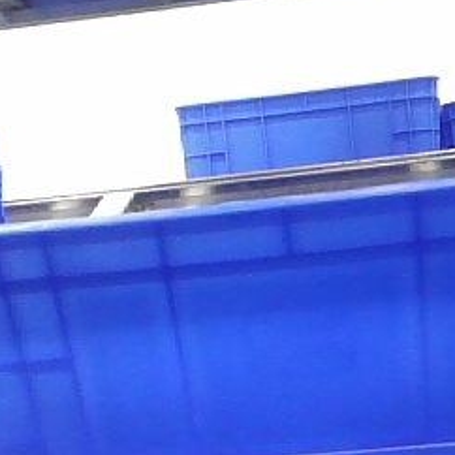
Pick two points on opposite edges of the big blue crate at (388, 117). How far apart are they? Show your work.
True size ≈ 42.4 cm
Edge pixels: (183, 143), (437, 112)
Size in pixels = sqrt((437 - 183)^2 + (143 - 112)^2) = 256 px
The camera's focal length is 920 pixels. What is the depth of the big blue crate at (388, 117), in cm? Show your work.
Depth = focal length * true size / size in pixels = 920 * 42.4 / 256 = 152.4 cm
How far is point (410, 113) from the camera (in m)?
1.53
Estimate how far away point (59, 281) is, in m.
0.52
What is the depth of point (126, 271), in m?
0.51
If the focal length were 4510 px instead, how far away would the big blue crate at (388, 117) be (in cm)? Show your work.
Depth = focal length * true size / size in pixels = 4510 * 42.4 / 256 = 747.0 cm
